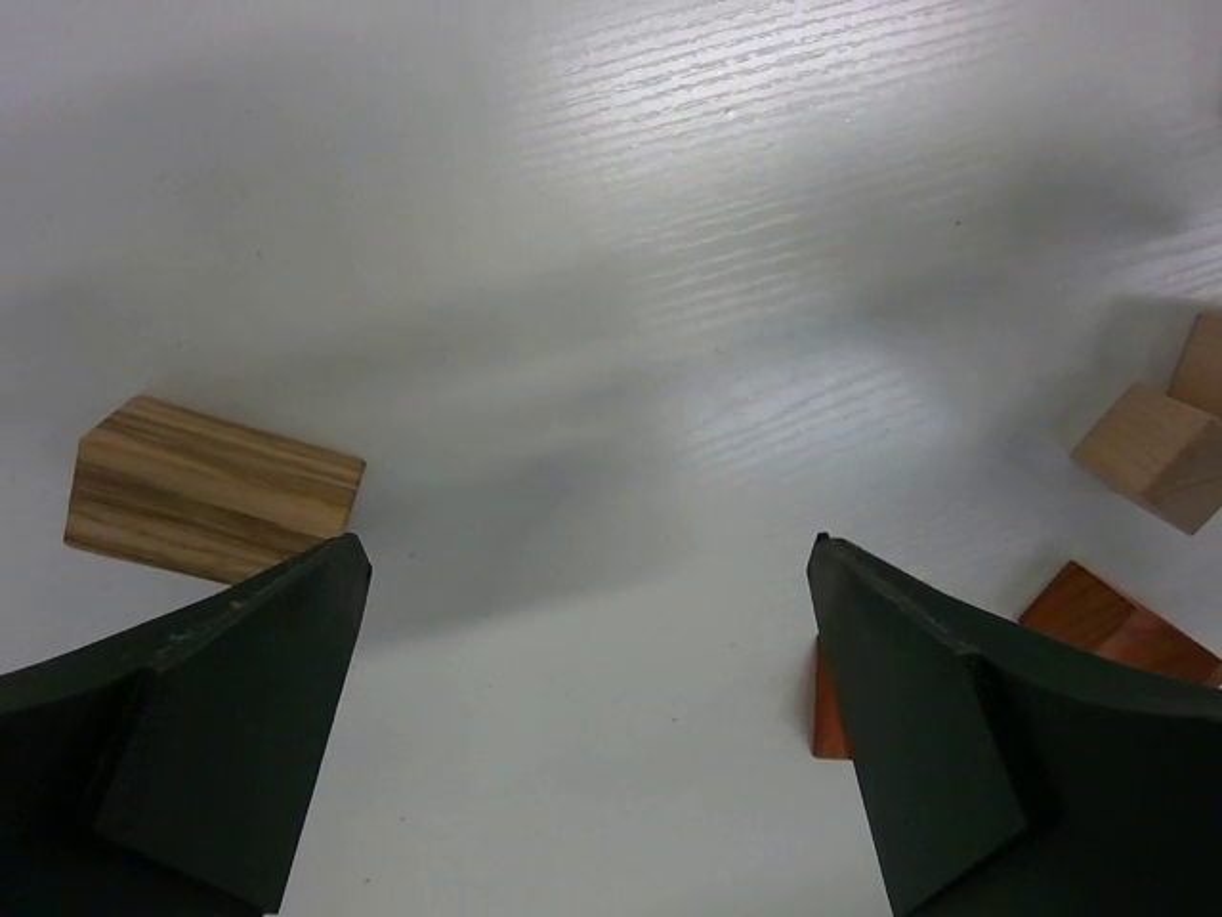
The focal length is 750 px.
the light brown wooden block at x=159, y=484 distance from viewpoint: 6.7 inches.
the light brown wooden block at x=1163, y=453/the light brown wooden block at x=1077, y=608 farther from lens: The light brown wooden block at x=1077, y=608.
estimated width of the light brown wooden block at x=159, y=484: 1.5 inches.
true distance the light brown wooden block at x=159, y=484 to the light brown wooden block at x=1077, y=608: 11.0 inches.
